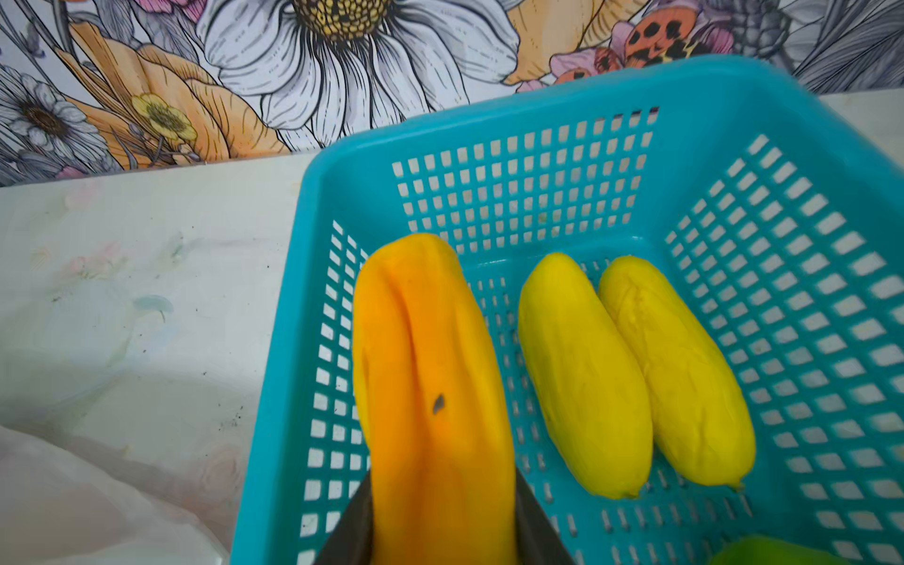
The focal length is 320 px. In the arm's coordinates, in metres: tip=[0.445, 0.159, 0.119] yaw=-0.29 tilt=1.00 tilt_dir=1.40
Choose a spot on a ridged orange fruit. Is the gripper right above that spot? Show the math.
Ridged orange fruit: at (429, 373)
Spot straight below the gripper: (445, 476)
Gap right in the picture ≈ 0.000 m
Gap up in the picture ≈ 0.022 m
Picture right, in the arm's axes = (cos(yaw), sin(yaw)) = (cos(-0.29), sin(-0.29)) = (0.958, -0.286)
Picture up, in the arm's axes = (-sin(yaw), cos(yaw)) = (0.286, 0.958)
Move = gap right · picture right + gap up · picture up = 0.000 · (0.958, -0.286) + 0.022 · (0.286, 0.958) = (0.006, 0.021) m
New position = tip + move = (0.445, 0.159) + (0.006, 0.021) = (0.451, 0.180) m
Length of the move = √(0.006² + 0.021²) = 0.022 m
Lined up (within 0.02 m)? 0.022 ≥ 0.02, so no
